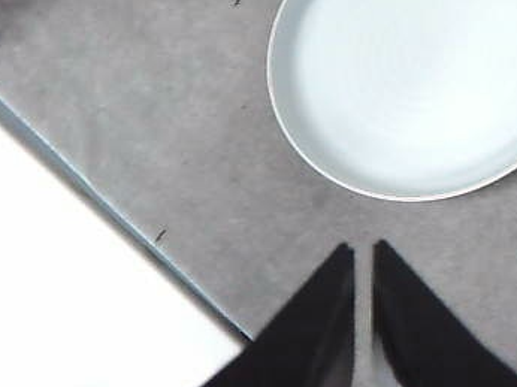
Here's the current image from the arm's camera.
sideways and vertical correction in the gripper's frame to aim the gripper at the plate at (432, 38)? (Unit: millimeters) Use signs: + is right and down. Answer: (42, 34)
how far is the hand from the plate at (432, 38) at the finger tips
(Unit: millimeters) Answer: 276
